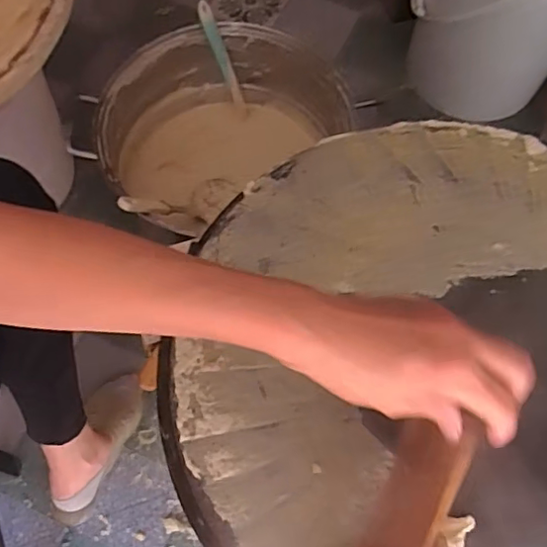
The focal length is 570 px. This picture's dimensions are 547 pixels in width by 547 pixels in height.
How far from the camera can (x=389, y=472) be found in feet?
1.403

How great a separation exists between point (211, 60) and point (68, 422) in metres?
0.637

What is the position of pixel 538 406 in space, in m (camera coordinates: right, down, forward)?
(0.209, 0.109, 0.452)

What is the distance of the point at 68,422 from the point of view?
0.701 meters

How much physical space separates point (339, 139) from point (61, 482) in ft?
1.855

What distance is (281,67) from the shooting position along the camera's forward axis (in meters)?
1.010

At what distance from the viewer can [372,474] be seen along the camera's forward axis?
0.428m

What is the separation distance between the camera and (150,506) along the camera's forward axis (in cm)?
81.6

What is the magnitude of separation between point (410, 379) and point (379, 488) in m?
0.160

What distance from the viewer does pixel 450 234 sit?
52.5 centimetres

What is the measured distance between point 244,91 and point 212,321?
81.8cm

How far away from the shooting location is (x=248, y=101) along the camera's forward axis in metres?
1.075

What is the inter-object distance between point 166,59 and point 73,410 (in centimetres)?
58.5

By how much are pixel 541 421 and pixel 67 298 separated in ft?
1.204

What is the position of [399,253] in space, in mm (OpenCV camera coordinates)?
(108, -11, 516)

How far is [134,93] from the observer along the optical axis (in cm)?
97.7

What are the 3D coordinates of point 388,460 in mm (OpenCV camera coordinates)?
(89, 148, 430)

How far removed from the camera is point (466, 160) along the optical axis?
1.886ft
